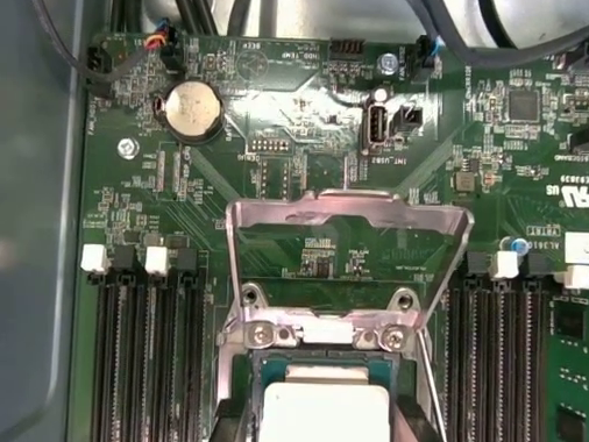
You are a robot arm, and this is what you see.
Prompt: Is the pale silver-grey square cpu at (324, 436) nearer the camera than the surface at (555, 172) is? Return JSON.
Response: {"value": true}

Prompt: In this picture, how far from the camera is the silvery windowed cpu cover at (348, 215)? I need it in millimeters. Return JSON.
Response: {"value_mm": 168}

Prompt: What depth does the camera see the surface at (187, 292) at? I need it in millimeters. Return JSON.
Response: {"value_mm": 162}

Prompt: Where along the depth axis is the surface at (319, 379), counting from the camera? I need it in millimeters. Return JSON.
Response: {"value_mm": 155}

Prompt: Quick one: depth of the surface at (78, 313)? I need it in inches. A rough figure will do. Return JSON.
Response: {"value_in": 6}

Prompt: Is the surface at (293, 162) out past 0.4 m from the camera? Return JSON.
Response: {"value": false}

